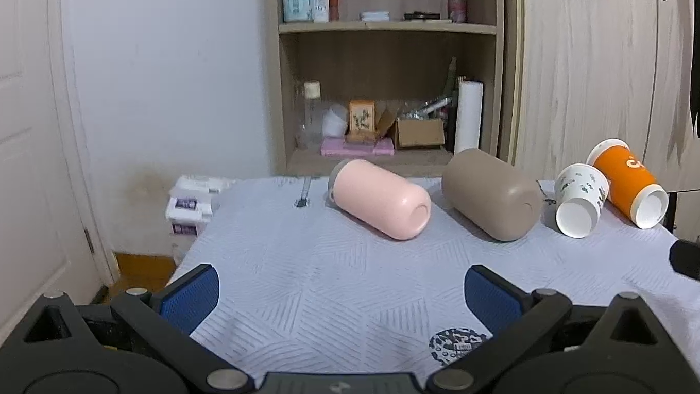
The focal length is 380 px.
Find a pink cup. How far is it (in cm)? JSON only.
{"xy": [379, 200], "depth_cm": 37.2}
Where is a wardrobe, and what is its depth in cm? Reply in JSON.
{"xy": [616, 66], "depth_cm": 64.0}
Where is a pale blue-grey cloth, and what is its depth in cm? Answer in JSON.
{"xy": [333, 272], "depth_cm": 32.8}
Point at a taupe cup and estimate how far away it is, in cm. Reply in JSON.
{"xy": [489, 194], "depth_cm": 35.5}
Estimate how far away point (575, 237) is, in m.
0.365
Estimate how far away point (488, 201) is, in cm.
35.5
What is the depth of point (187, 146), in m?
1.196
